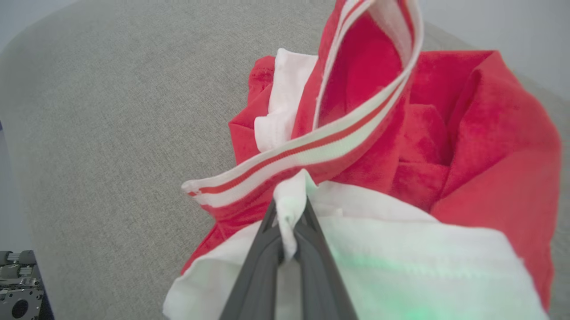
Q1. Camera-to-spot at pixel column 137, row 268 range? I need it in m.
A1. 0.136

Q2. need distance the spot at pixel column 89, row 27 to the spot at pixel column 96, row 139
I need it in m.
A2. 0.191

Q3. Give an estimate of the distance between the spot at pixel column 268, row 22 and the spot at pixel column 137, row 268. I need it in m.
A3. 0.268

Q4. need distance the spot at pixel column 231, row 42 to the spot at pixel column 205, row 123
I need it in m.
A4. 0.109

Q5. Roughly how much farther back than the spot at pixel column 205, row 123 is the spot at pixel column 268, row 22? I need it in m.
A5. 0.072

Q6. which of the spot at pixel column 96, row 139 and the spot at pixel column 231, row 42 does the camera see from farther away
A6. spot at pixel column 231, row 42

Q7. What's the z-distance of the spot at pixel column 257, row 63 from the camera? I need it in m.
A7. 0.190

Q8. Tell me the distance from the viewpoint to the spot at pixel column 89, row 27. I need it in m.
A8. 0.263

